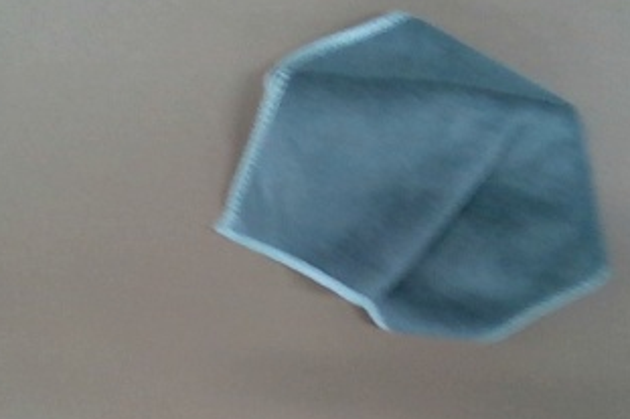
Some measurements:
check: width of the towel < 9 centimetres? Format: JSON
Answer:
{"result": false}
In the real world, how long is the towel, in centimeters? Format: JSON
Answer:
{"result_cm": 21.9}
